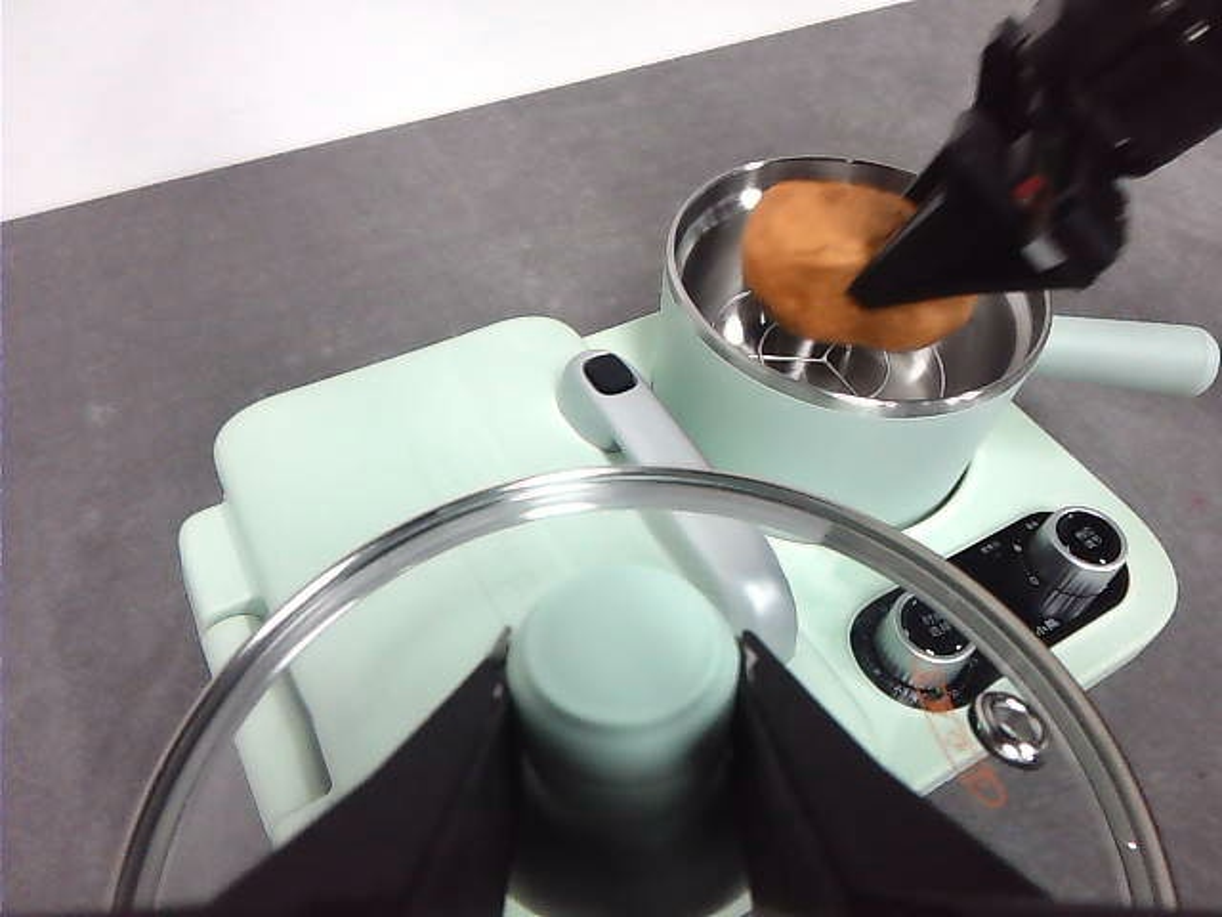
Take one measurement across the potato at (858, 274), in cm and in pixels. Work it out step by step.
Physical span ≈ 6.8 cm
Edge pixels: (850, 347), (870, 186)
Apparent span = √((870 − 850)² + (347 − 186)²) = 162 px
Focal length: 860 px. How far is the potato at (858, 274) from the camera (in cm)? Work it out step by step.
Distance from the camera = focal length × physical span / apparent span = 860 × 6.8 / 162 = 36.1 cm
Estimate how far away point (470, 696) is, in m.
0.10
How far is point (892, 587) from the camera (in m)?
0.36
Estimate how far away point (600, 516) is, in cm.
33.9
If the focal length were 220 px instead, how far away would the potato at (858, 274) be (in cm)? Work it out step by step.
Distance from the camera = focal length × physical span / apparent span = 220 × 6.8 / 162 = 9.2 cm
